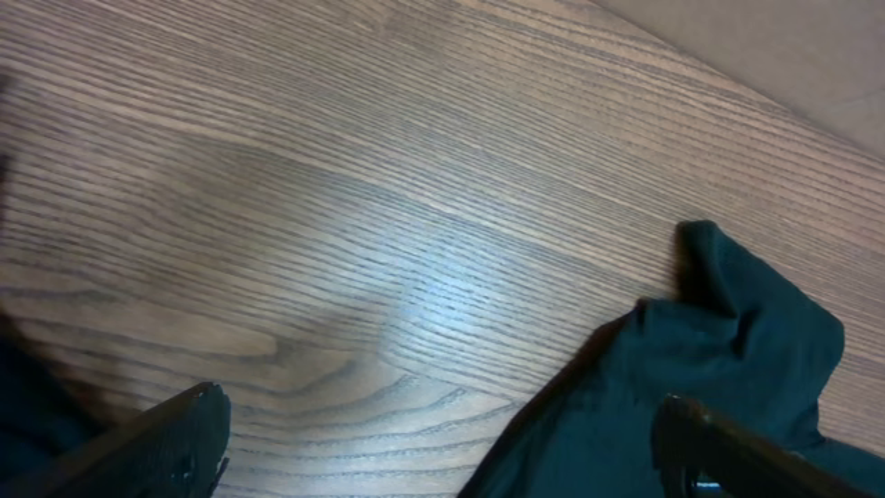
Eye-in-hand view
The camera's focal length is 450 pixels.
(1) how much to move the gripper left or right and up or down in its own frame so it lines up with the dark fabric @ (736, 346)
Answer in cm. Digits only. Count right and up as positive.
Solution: (18.9, -11.0)
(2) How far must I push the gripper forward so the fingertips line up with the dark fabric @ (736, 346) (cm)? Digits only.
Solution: 16.1
